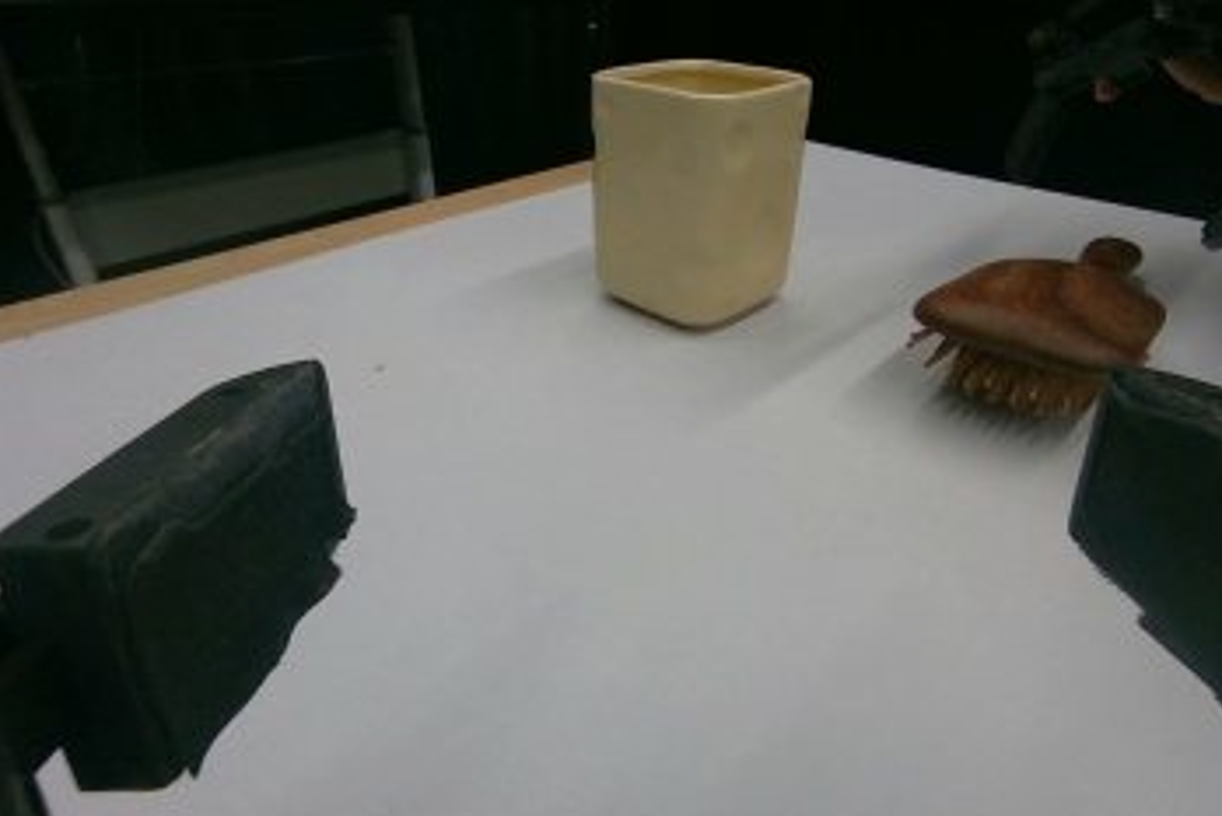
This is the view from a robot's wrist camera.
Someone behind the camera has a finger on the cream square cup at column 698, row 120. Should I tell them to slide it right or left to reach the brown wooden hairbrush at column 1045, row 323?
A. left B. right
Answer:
B.
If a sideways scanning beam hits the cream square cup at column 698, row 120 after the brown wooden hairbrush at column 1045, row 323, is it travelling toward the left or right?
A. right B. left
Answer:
B.
